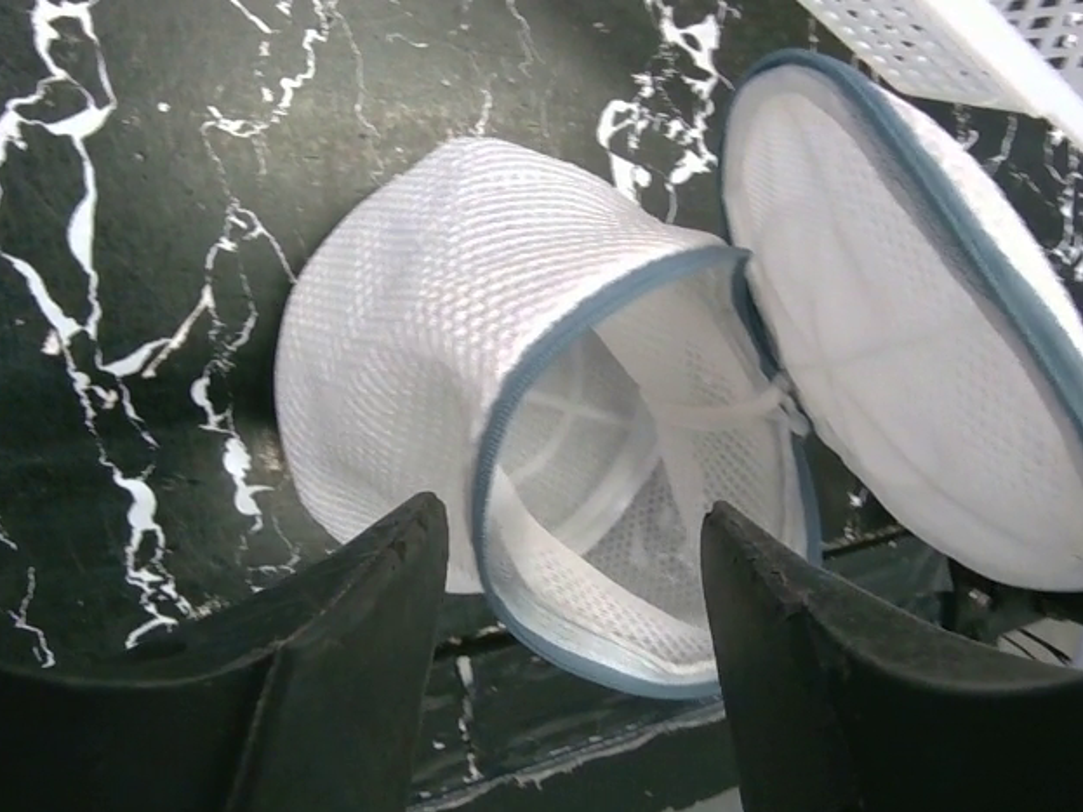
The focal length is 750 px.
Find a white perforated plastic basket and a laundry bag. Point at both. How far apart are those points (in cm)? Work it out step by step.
White perforated plastic basket: pixel (1023, 70), depth ≈ 24.8 cm
Laundry bag: pixel (567, 439), depth ≈ 31.9 cm
Gap in the image plane ≈ 19.7 cm
Depth gap = 31.9 - 24.8 = 7.1 cm
Distance = √(gap in the image plane² + depth gap²) = √(19.7² + 7.1²) = 20.9 cm
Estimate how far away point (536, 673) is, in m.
0.338
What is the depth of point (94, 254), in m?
0.236
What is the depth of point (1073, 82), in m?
0.304
